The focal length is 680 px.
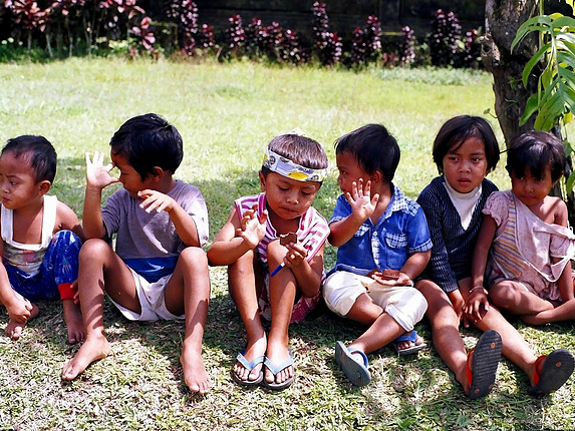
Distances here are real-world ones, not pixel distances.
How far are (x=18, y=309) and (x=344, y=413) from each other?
5.31ft

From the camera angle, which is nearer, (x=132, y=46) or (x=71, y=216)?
(x=71, y=216)

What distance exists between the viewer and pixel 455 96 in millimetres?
9815

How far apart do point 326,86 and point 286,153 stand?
23.2ft

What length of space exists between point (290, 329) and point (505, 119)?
1.96 m

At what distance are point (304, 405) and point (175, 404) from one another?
544 mm

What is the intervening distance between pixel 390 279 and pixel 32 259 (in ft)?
5.82

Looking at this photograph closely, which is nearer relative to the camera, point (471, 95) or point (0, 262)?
point (0, 262)

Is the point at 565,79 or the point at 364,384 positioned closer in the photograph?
the point at 364,384

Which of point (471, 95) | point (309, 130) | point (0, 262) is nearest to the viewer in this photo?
point (0, 262)

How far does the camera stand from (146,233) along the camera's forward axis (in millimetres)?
3322

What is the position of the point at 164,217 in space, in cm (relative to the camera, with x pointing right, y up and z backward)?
(-60, -1, -334)

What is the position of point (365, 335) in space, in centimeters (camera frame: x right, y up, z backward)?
(36, -55, -315)

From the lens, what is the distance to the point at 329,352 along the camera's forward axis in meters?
3.24

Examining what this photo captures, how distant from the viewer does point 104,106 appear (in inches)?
311

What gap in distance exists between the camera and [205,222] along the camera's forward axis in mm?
3270

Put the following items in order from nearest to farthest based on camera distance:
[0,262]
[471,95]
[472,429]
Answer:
[472,429], [0,262], [471,95]

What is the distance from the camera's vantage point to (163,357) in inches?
123

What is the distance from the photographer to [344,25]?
484 inches

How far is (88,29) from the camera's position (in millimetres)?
10760

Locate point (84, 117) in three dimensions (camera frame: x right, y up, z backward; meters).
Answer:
(-2.17, 1.05, -7.35)

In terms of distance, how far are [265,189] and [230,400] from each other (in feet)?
3.22

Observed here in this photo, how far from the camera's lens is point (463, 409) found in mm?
2907
